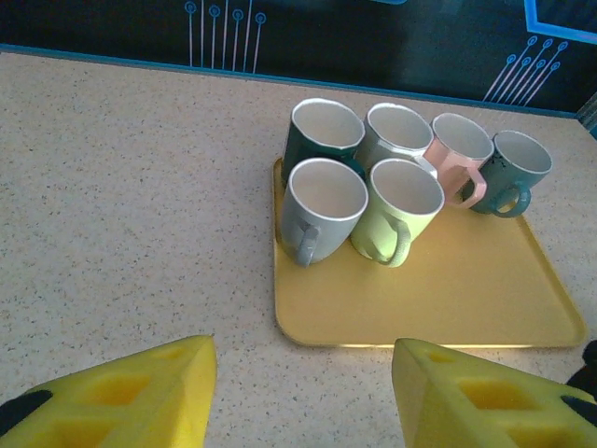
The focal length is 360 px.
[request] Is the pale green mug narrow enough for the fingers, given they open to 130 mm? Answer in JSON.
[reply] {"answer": true}
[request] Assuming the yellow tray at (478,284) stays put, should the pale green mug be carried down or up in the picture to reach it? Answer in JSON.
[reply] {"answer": "down"}
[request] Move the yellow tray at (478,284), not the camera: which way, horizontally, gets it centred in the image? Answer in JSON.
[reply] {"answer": "left"}
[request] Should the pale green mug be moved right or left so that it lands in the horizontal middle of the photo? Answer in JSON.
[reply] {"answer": "left"}
